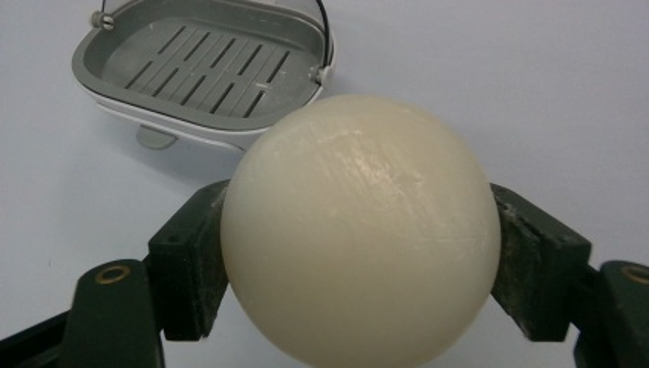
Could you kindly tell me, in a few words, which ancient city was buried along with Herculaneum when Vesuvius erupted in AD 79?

Pompeii

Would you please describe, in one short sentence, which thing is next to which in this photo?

The grey slotted tray is next to the cream-coloured ball, on a pale surface.

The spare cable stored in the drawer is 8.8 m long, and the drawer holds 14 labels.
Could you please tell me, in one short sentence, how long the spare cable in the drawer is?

The spare cable is 8.8 m long.

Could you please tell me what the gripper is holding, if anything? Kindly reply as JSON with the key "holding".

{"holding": "cream-coloured ball"}

Distance of the soap dish at (x=201, y=74) relative to the spot at (x=360, y=230)?

about 13.8 centimetres

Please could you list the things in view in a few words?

Cream ball, grey slotted tray with handle, dark gripper jaws, pale surface.

